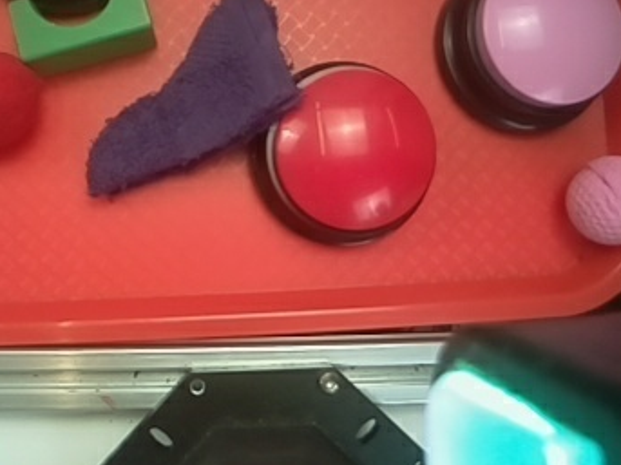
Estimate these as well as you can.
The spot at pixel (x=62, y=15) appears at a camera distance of two hundred sixty-five millimetres.
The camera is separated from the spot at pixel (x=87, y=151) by two hundred seventy-six millimetres.
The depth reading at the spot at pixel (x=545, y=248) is three hundred sixteen millimetres.
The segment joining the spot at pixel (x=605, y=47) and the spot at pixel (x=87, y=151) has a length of two hundred forty-four millimetres.
